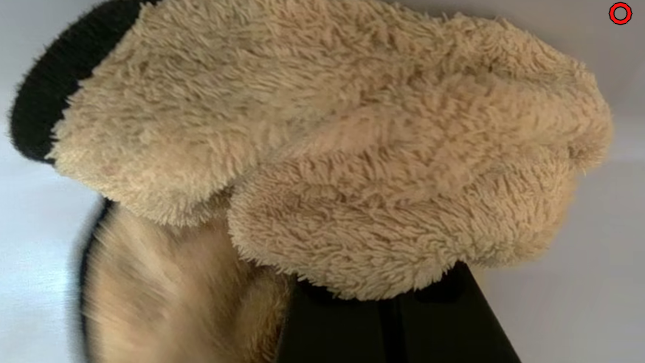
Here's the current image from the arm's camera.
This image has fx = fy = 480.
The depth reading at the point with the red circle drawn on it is 0.104 metres.
